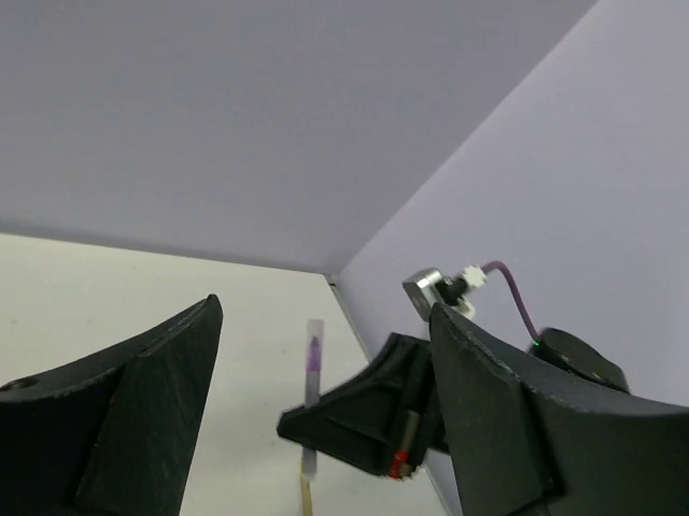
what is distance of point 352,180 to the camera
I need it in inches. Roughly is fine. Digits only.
32
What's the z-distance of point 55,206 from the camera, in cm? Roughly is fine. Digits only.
59
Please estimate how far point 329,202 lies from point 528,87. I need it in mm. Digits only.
432
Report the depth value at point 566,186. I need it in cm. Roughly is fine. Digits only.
72
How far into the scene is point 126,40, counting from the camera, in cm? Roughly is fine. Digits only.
47
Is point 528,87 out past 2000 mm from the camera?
no
